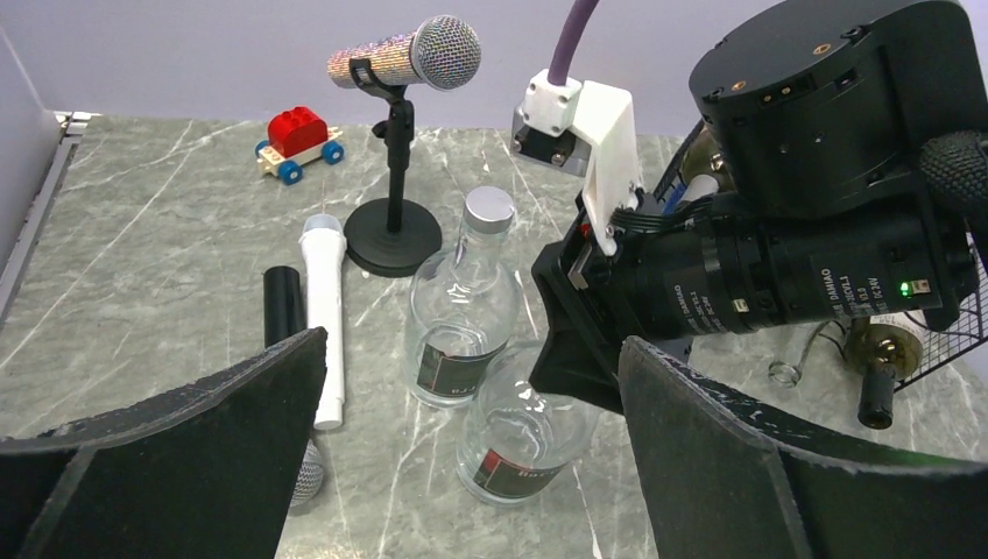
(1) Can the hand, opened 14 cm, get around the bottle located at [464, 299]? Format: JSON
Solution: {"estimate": true}
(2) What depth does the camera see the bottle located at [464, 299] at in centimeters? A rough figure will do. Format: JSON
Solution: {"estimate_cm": 39}
